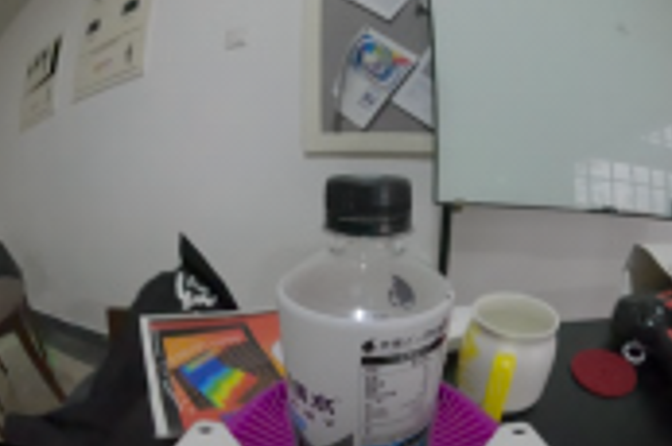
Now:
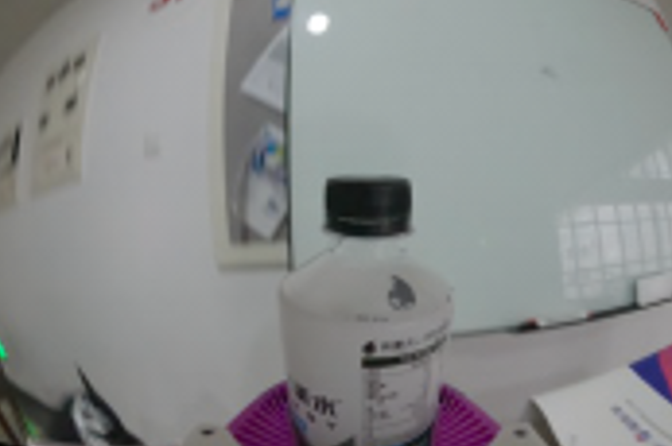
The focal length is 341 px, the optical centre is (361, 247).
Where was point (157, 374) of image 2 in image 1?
[219, 269]
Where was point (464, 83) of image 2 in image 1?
[566, 21]
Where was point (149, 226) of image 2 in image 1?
[228, 116]
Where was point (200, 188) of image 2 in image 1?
[290, 79]
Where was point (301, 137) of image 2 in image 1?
[444, 33]
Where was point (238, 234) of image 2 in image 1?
[331, 124]
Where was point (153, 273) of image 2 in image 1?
[229, 162]
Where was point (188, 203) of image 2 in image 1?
[276, 93]
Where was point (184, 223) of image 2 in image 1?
[270, 112]
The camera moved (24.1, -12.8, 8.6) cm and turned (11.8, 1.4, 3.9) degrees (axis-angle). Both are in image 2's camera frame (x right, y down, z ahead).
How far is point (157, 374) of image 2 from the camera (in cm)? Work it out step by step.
In image 1: (219, 269)
Lens distortion: too large to triangulate
Depth ≈ 109.3 cm
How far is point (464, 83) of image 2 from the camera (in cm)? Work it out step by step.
In image 1: (566, 21)
Lens distortion: too large to triangulate
Depth ≈ 57.6 cm
